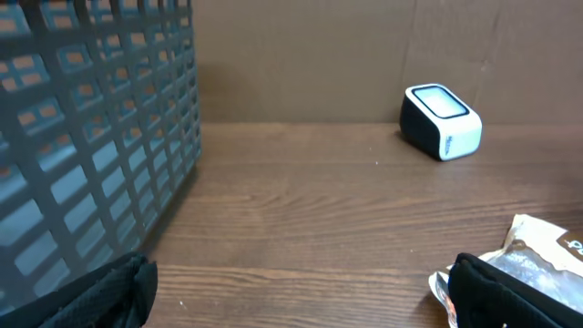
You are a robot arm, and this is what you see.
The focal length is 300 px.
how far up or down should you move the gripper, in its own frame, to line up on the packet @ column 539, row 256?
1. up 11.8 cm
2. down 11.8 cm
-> 2
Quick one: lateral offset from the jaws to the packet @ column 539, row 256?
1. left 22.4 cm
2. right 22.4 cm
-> 2
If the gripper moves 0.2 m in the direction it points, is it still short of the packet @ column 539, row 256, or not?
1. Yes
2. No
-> 2
